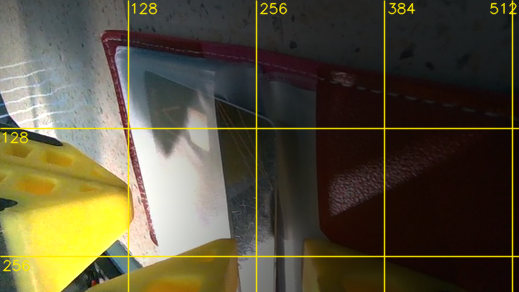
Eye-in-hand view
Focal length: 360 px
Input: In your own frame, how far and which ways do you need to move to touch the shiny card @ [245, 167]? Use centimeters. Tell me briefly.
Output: Head 0.6 centimeters to the left, 2.2 centimeters up and 0.8 centimeters forward.
